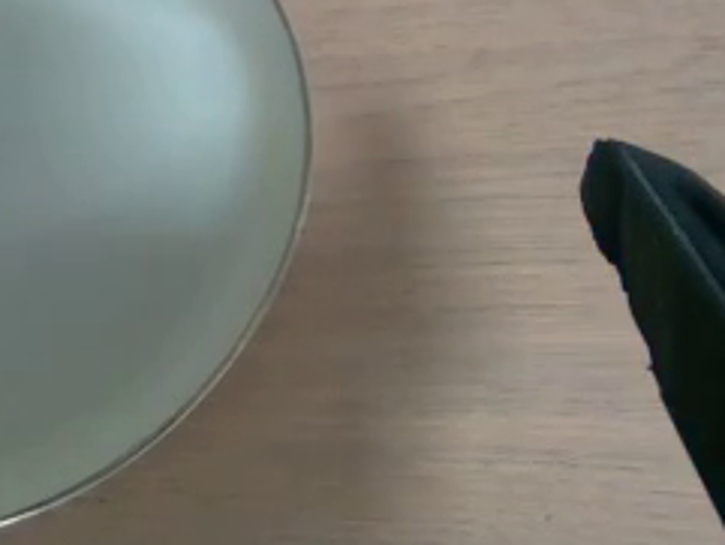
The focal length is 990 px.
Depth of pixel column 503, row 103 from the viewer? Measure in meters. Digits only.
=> 0.201
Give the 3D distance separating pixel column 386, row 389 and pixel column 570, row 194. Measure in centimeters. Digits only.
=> 5.1
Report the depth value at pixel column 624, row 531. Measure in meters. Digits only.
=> 0.169
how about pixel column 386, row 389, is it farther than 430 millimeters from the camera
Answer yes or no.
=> no
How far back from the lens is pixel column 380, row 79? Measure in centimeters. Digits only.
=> 20.2
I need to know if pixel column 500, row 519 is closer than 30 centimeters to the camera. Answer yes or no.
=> yes
